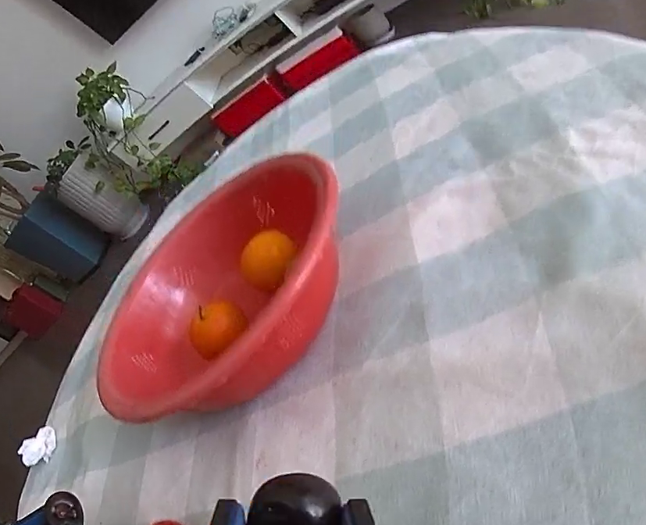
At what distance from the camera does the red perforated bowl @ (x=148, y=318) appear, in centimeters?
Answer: 33.3
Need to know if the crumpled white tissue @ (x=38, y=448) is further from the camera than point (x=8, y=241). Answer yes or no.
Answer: No
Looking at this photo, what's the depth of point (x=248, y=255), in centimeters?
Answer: 30.1
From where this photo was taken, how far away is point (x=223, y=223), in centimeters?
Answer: 35.5
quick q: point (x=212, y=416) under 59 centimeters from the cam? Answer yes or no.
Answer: Yes
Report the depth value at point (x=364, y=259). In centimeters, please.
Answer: 28.2
